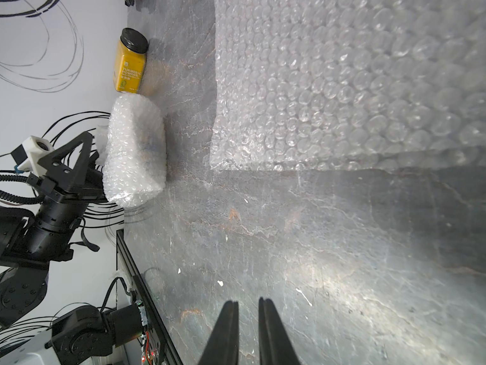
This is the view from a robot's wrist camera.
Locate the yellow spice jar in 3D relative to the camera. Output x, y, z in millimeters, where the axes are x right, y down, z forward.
(-203, -234, 373)

